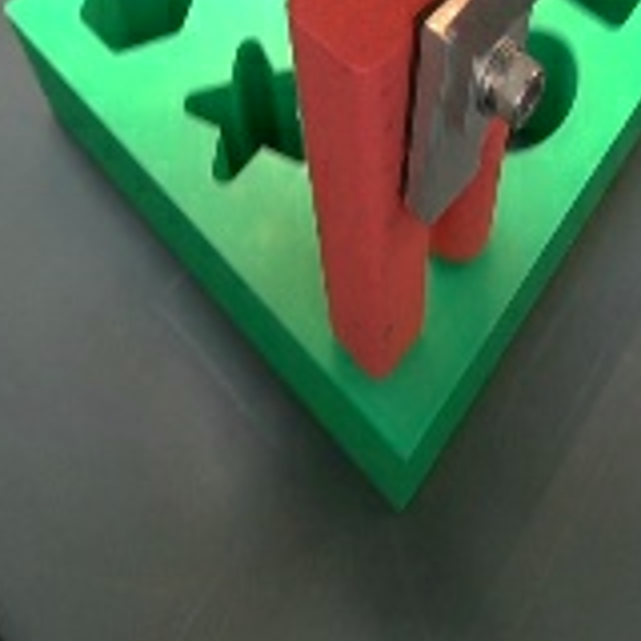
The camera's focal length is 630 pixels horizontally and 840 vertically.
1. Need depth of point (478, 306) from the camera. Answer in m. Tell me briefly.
Around 0.208 m.
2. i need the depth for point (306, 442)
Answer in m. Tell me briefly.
Estimated at 0.247 m.
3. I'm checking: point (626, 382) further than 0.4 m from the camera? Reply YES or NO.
NO.
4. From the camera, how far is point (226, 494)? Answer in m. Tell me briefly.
Point (226, 494) sits about 0.243 m away.
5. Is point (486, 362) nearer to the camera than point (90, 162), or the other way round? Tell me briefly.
The nearer one is point (486, 362).
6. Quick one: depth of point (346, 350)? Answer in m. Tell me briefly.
The camera is 0.203 m from point (346, 350).
